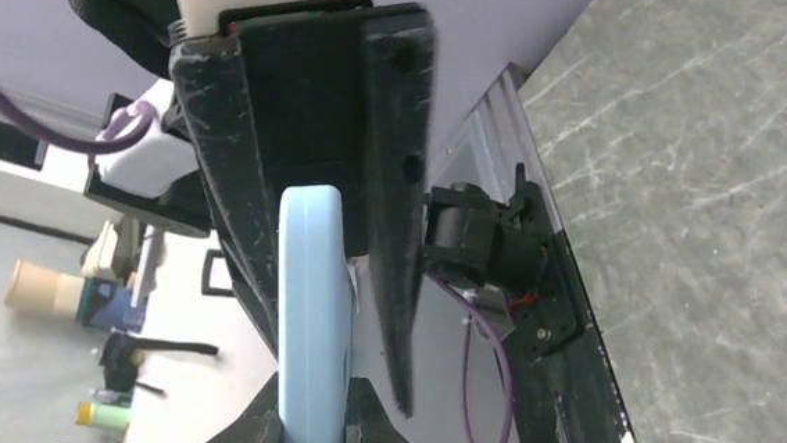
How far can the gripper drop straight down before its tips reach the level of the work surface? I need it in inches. 14.1
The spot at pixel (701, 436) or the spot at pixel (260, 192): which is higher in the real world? spot at pixel (260, 192)
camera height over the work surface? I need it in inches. 16.4
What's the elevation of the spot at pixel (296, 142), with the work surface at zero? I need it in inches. 14.5
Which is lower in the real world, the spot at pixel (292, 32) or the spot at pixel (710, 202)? spot at pixel (710, 202)
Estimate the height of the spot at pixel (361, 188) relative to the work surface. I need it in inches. 13.5
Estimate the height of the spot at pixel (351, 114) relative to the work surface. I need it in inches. 14.0
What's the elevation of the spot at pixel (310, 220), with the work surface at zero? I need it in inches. 15.2
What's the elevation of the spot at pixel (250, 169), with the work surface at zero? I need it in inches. 14.9
